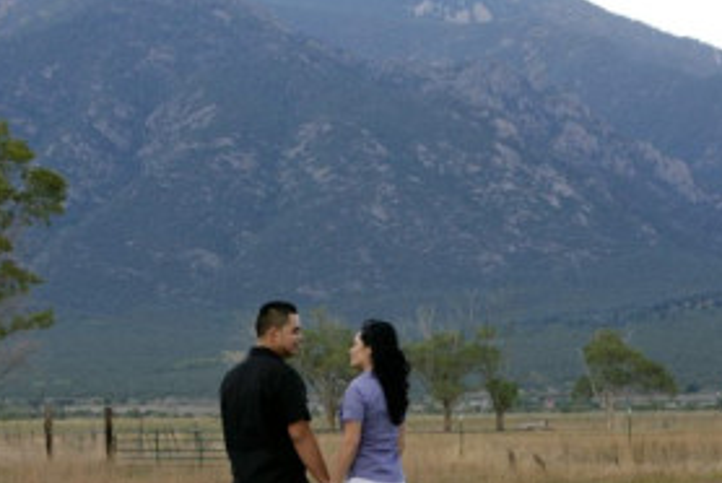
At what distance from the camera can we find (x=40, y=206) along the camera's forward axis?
180 ft

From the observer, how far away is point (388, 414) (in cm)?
1286

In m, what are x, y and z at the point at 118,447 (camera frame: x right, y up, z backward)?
(-7.58, -6.44, -56.79)

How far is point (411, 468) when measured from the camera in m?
42.2

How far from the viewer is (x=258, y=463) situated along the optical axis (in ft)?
42.0

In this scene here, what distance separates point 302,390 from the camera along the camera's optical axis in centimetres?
1297

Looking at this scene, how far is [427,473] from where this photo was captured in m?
41.3

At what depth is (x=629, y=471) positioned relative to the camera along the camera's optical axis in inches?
1592

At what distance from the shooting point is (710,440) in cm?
4874

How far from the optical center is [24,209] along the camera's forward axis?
180ft

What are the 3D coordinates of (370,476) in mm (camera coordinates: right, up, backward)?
(64, -1666, -12908)
